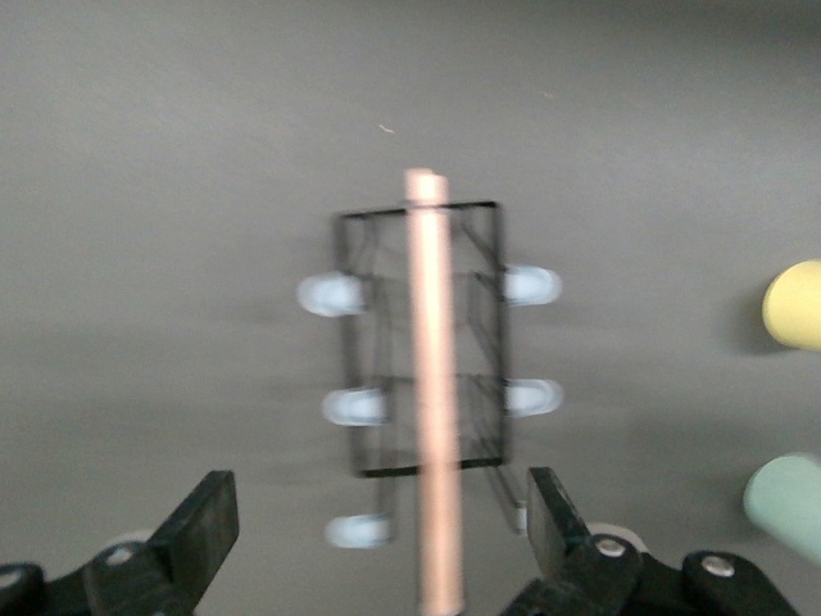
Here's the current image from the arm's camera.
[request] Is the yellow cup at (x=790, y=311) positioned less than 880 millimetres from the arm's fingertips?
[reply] yes
